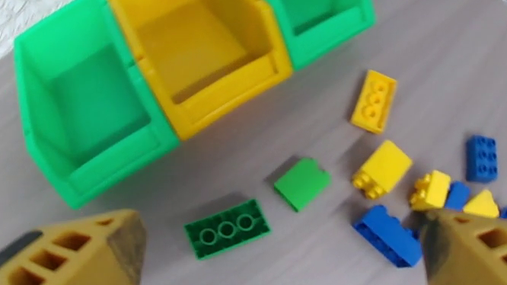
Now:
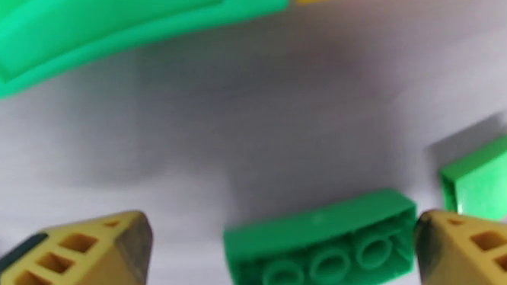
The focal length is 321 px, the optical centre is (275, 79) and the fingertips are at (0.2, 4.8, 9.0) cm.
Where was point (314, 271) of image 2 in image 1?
[220, 231]
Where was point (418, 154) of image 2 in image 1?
[260, 183]
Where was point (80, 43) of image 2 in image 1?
[111, 174]
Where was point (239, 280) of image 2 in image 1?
[190, 235]
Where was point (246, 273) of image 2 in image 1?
[192, 232]
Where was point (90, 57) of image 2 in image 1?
[116, 178]
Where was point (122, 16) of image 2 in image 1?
[128, 159]
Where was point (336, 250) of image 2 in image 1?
[227, 221]
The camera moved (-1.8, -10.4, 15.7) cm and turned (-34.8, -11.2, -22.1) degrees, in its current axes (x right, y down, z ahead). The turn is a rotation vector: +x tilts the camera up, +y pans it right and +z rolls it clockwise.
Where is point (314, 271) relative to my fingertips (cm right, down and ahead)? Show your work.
Same point in image 1: (220, 231)
Lens distortion: small
Corrected for the turn = (220, 231) rotated by (34.8, 11.2, 22.1) degrees = (273, 12)
Shift in y = 12 - 271 = -259 px
Pixels from centre = 12 - 79 = -67 px
Depth = (focal length * move down - pixels from centre * move ahead) / shift = (321 * (-10.4) - (-67) * 15.7) / (-259) = (-3338.4 - (-1051.9)) / (-259) = -2286.5 / (-259) = 8.8 cm
Right of the camera: about 1.2 cm
Down from the camera: about 6.2 cm
From the fingertips = (right, down, depth) - fingertips = (1.2, 6.2, 8.8) - (0.2, 4.8, 9.0) = (1.0, 1.4, -0.2) cm
Between the fingers? maybe
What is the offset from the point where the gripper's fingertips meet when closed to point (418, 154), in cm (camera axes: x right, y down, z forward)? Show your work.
Same point in image 1: (260, 183)
Lens distortion: small
Corrected for the turn = (260, 183) rotated by (34.8, 11.2, 22.1) degrees = (324, -15)
Shift in y = -15 - 154 = -169 px
Pixels from centre = -15 - 79 = -94 px
Depth = (focal length * move down - pixels from centre * move ahead) / shift = (321 * (-10.4) - (-94) * 15.7) / (-169) = (-3338.4 - (-1475.8)) / (-169) = -1862.6 / (-169) = 11.0 cm
Right of the camera: about 5.4 cm
Down from the camera: about 2.9 cm
From the fingertips = (right, down, depth) - fingertips = (5.4, 2.9, 11.0) - (0.2, 4.8, 9.0) = (5.2, -1.9, 2.0) cm
Between the fingers? no
